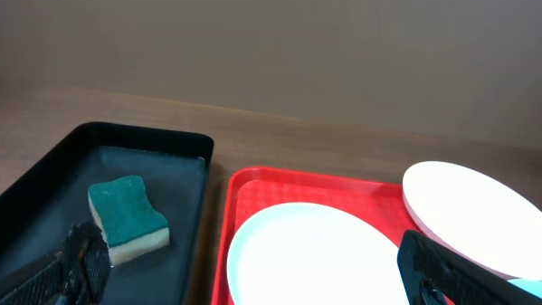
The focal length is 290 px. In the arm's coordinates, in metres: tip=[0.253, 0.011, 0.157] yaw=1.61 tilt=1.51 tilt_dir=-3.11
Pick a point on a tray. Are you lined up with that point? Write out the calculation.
Tray: at (18, 231)
Spot straight below the gripper: below the image
Offset right in the image ~ -0.202 m
Offset up in the image ~ 0.131 m
Image right, in the arm's axes = (cos(yaw), sin(yaw)) = (cos(1.61), sin(1.61)) = (-0.039, 0.999)
Image up, in the arm's axes = (-sin(yaw), cos(yaw)) = (-0.999, -0.039)
Move = offset right * image right + offset up * image up = -0.202 * (-0.039, 0.999) + 0.131 * (-0.999, -0.039) = (-0.123, -0.207) m
Target = tip + move = (0.253, 0.011) + (-0.123, -0.207) = (0.130, -0.196) m
Length of the move = sqrt((-0.123)**2 + (-0.207)**2) = 0.241 m
Lined up (within 0.02 m)? 0.241 >= 0.02, so no
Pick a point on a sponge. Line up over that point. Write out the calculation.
Sponge: at (132, 224)
Spot straight below the gripper: below the image
Offset right in the image ~ -0.092 m
Offset up in the image ~ 0.130 m
Image right, in the arm's axes = (cos(yaw), sin(yaw)) = (cos(1.61), sin(1.61)) = (-0.039, 0.999)
Image up, in the arm's axes = (-sin(yaw), cos(yaw)) = (-0.999, -0.039)
Move = offset right * image right + offset up * image up = -0.092 * (-0.039, 0.999) + 0.130 * (-0.999, -0.039) = (-0.126, -0.097) m
Target = tip + move = (0.253, 0.011) + (-0.126, -0.097) = (0.127, -0.086) m
Length of the move = sqrt((-0.126)**2 + (-0.097)**2) = 0.159 m
Lined up to begin with (within 0.02 m)? 0.159 >= 0.02, so no
